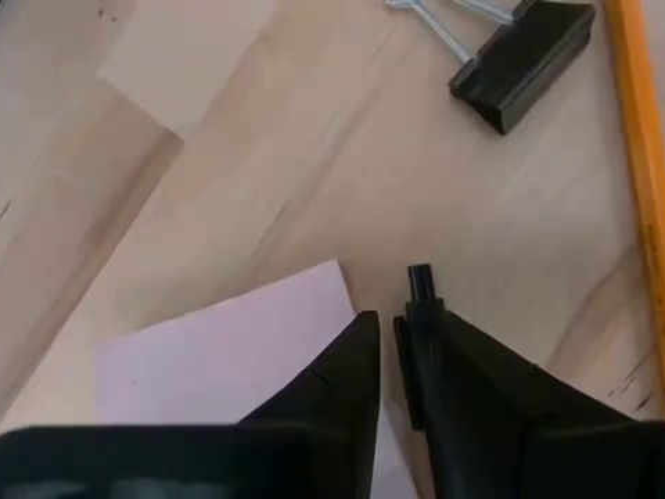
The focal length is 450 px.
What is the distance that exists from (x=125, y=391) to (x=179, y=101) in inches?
3.55

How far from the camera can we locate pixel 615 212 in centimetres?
10.7

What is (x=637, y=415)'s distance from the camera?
0.103 metres

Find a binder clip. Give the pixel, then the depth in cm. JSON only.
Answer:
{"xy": [520, 50], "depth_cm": 11.0}

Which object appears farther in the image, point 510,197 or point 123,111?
point 123,111

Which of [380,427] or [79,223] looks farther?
[79,223]

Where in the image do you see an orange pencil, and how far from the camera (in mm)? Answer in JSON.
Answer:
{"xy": [650, 194], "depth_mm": 100}

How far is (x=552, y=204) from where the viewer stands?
11.2cm

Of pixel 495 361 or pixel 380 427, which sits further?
pixel 380 427

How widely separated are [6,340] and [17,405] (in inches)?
0.84

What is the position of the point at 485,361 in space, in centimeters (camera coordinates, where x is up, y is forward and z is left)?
(-1.9, 7.6, -2.7)

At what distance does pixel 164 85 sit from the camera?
0.146m

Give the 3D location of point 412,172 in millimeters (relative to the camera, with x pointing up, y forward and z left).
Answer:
(21, 122, -22)

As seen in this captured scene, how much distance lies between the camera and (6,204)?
0.519 feet

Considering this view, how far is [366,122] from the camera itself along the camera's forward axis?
0.127m

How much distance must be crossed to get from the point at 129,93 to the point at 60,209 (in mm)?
44

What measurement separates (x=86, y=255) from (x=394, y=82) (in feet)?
0.358

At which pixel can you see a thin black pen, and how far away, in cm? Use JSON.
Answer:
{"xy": [420, 289], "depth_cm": 11.5}

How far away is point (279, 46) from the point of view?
13.6 cm

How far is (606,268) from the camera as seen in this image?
10.7 centimetres
